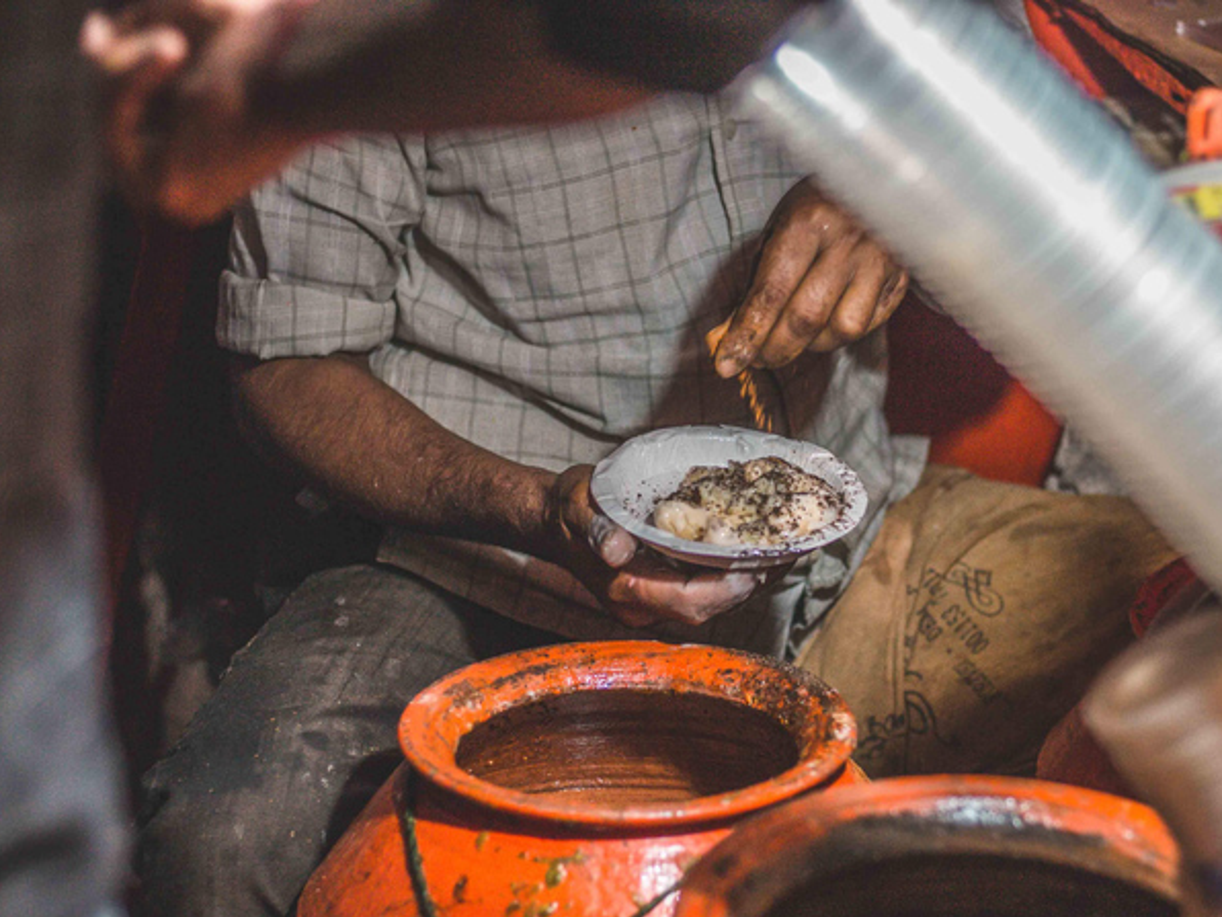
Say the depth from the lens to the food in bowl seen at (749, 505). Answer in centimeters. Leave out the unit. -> 97.8
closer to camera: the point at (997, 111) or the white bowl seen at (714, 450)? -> point at (997, 111)
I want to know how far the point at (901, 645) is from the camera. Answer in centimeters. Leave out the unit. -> 117.6
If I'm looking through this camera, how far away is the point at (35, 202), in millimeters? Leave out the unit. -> 537
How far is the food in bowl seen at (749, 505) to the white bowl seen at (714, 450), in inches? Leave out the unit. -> 3.4
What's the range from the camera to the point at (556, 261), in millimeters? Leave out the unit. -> 1112
